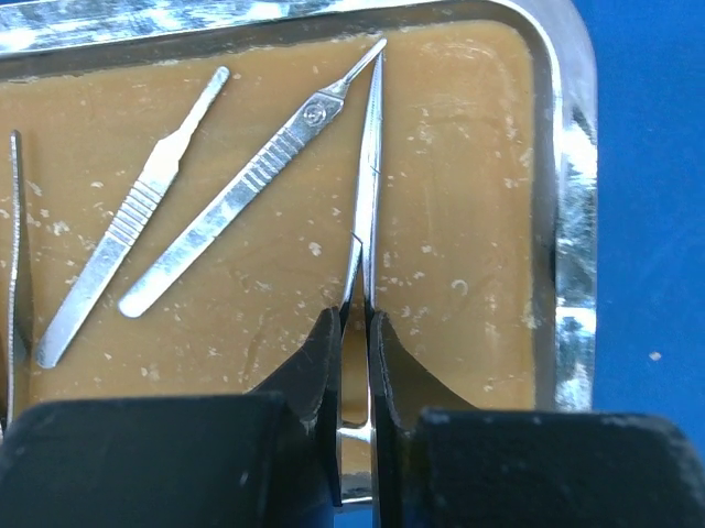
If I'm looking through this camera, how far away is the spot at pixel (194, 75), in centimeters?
13.2 centimeters
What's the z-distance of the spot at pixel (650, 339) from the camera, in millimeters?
158 millimeters
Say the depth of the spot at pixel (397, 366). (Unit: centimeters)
9.4 centimeters
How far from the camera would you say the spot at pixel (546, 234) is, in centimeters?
14.2 centimeters
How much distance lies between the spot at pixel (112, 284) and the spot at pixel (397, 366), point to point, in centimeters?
11.3 centimeters
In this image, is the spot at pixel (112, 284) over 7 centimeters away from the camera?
yes
